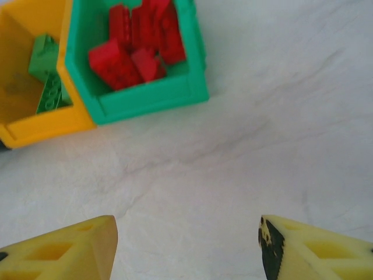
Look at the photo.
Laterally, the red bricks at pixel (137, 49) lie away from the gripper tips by 5.7 centimeters left.
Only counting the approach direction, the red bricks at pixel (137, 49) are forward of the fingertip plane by 21.7 centimeters.
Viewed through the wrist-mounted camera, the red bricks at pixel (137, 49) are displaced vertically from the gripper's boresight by 5.0 centimeters up.
